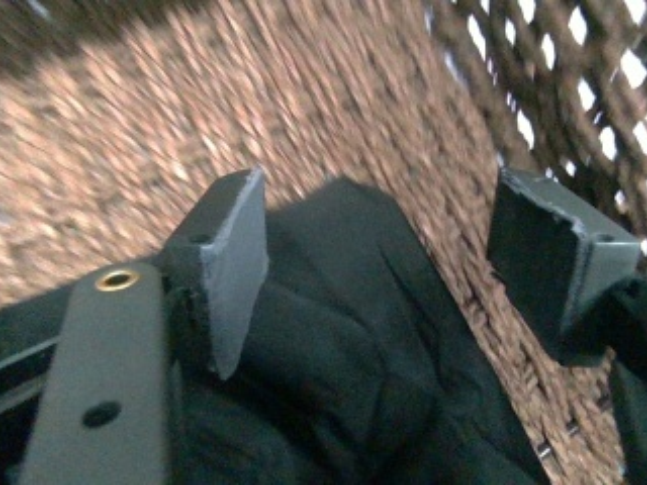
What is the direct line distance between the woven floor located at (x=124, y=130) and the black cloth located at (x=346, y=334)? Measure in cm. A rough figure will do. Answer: 8 cm.
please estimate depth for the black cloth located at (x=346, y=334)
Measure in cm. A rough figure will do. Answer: 11 cm.
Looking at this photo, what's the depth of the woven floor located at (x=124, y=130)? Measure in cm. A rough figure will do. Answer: 12 cm.
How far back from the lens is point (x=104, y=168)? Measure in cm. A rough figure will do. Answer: 12 cm.
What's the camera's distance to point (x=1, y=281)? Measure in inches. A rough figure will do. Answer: 4 in.
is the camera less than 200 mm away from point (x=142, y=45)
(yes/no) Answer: Yes.
